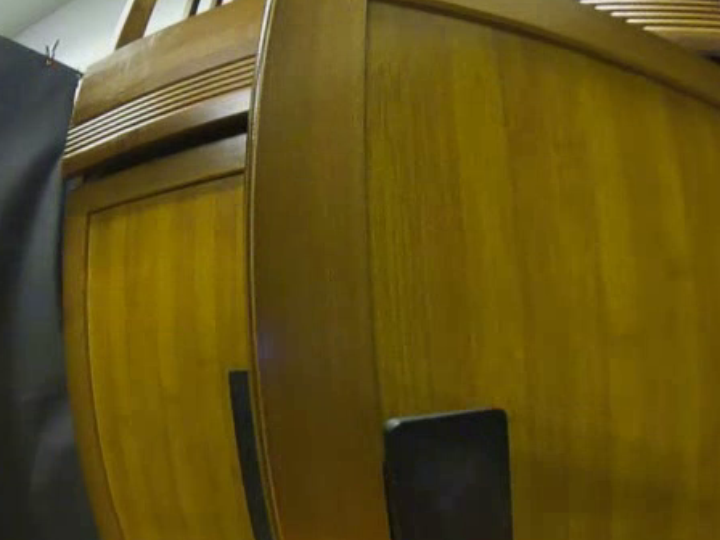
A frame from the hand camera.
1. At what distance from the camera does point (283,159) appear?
Around 16.5 centimeters
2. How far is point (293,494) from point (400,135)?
Around 14.4 centimeters
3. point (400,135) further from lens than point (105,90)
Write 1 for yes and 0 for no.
0
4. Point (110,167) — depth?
Around 42.9 centimeters
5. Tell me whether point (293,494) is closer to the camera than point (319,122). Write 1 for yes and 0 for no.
1
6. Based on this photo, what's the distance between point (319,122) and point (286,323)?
Around 7.7 centimeters
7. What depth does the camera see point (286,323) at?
Around 15.7 centimeters
